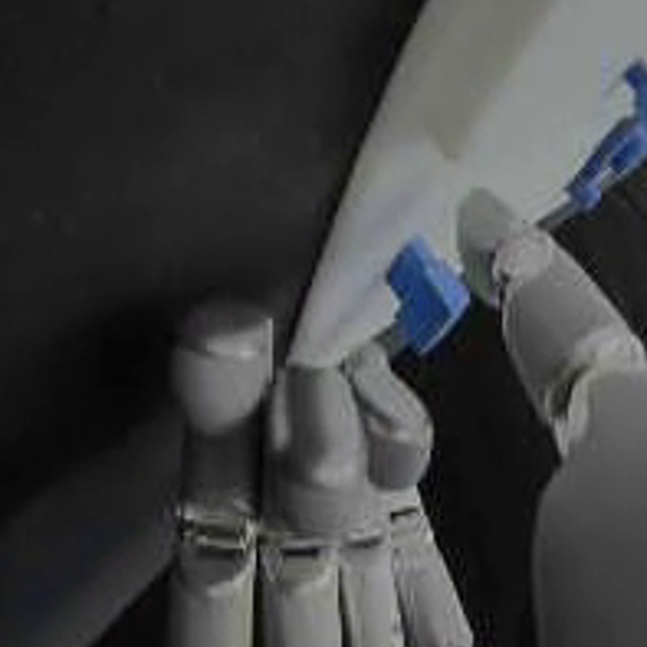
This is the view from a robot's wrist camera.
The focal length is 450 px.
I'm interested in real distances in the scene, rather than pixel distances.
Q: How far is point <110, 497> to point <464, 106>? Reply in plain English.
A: Somewhere around 12.8 cm.
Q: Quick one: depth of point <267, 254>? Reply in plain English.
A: Roughly 10.6 cm.
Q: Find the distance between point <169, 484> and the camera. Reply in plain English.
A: Point <169, 484> sits about 16.2 cm away.
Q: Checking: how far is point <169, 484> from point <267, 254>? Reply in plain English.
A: Looks like 9.3 cm.
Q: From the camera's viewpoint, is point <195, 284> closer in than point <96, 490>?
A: yes
